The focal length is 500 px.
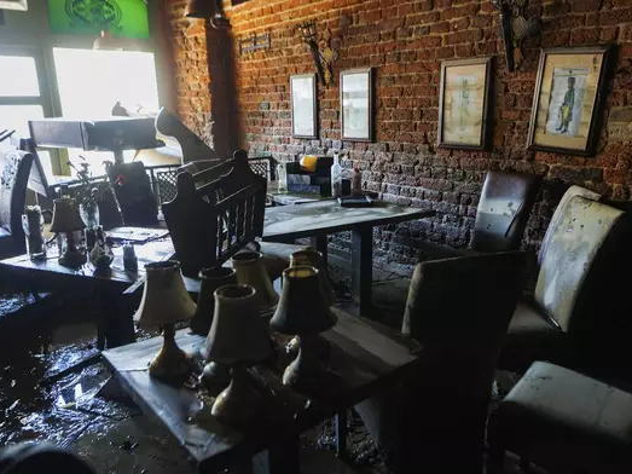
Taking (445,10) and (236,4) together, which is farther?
(236,4)

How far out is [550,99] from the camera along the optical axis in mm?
3005

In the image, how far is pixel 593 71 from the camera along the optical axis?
280 cm

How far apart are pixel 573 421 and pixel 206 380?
1.08 meters

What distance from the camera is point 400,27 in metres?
3.73

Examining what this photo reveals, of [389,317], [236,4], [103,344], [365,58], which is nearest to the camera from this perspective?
[103,344]

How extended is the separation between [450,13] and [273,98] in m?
2.08

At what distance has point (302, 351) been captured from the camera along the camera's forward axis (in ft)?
4.28

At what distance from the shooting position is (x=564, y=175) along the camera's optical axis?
3.05 meters

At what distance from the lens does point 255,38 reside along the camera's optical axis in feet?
16.4

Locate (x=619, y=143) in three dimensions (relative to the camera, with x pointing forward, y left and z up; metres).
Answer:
(2.79, -1.63, 0.50)

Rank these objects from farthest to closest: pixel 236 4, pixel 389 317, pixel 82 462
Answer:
1. pixel 236 4
2. pixel 389 317
3. pixel 82 462

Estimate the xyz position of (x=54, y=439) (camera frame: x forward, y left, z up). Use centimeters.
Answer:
(214, 115, -89)

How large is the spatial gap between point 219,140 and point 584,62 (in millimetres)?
3701

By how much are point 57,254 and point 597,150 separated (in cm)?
310

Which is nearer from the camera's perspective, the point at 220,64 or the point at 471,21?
the point at 471,21

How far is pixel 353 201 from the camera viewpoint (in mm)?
3508

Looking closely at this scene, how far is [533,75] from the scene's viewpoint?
309 cm

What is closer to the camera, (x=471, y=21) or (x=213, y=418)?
(x=213, y=418)

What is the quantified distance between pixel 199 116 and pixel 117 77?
113 centimetres

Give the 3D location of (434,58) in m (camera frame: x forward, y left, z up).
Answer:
(3.57, -0.83, 1.26)

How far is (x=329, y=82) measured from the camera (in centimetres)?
439

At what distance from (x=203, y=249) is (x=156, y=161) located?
158 inches
